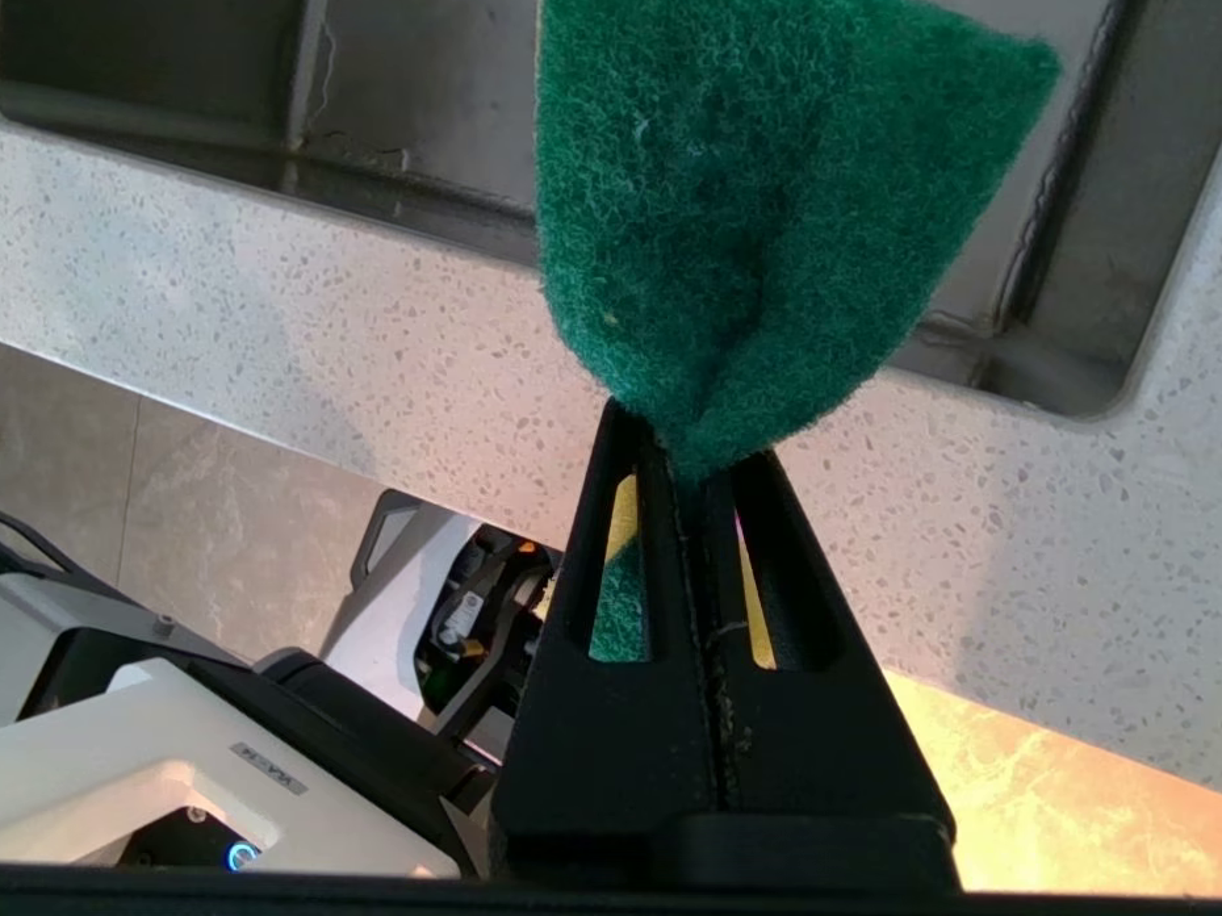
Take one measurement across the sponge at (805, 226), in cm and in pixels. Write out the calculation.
Physical span ≈ 5.1 cm
Edges: (536, 226), (975, 226)
Span in pixels = 975 − 536 = 439 px
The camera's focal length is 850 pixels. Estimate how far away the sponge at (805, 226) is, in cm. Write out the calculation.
Distance = focal length × physical span / span in pixels = 850 × 5.1 / 439 = 9.9 cm
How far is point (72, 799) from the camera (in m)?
0.322
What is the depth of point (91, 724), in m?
0.364
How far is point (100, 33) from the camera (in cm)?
44.4
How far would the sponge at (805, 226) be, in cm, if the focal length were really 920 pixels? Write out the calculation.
Distance = focal length × physical span / span in pixels = 920 × 5.1 / 439 = 10.7 cm
